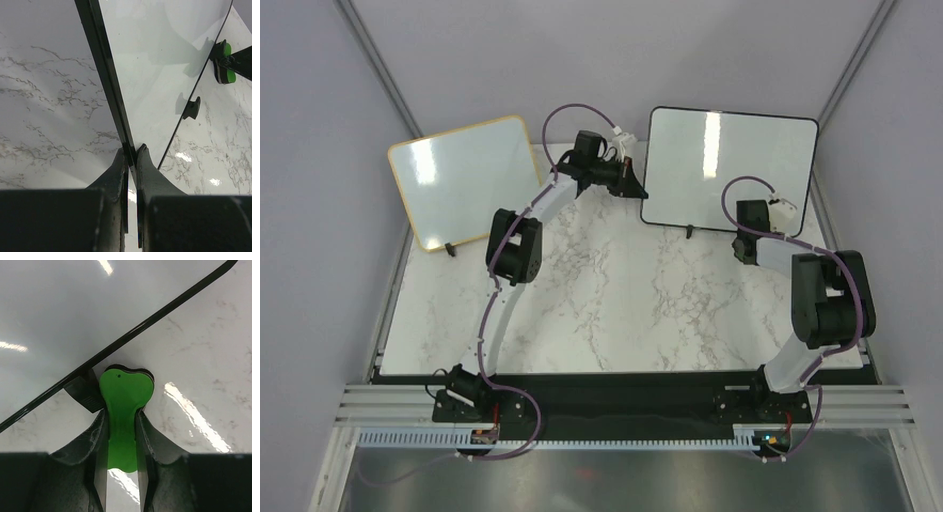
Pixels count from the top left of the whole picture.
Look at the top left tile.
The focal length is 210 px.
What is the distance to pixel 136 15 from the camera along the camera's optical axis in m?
0.098

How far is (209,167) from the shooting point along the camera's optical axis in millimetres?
301

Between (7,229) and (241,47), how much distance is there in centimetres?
53.5

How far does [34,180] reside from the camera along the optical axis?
0.169 metres

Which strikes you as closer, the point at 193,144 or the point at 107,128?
the point at 107,128

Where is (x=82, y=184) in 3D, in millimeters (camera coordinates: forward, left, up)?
(190, 39, -53)

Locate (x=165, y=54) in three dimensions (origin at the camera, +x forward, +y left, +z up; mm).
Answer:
(149, -29, 52)

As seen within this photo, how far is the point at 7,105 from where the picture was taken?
168 mm

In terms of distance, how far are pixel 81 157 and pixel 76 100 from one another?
0.055 meters

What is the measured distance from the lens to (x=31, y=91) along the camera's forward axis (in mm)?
180

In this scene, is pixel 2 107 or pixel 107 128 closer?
pixel 2 107

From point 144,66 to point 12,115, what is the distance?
0.380ft

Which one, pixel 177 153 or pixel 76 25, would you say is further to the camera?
pixel 177 153

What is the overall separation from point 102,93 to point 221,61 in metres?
0.245

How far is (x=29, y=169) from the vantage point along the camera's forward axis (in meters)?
0.168

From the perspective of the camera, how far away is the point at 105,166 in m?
0.206

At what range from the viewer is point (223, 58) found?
0.347 meters
